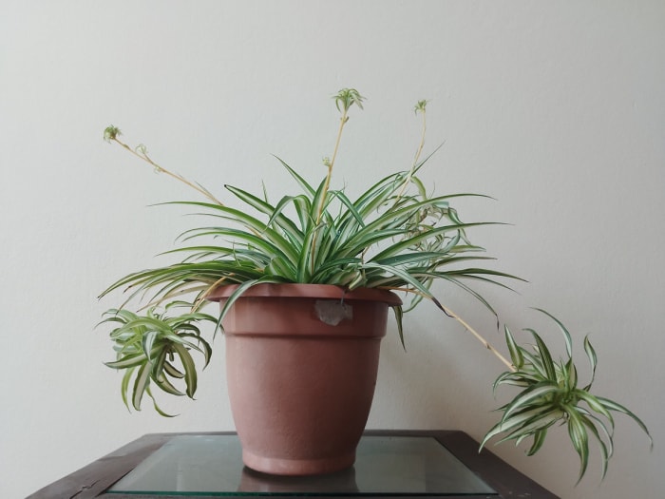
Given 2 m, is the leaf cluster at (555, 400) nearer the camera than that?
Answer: Yes.
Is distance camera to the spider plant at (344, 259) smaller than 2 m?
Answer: Yes.
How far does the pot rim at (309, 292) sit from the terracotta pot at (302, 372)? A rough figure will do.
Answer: Approx. 0.10 m.
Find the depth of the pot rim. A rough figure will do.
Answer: Approx. 0.97 m.
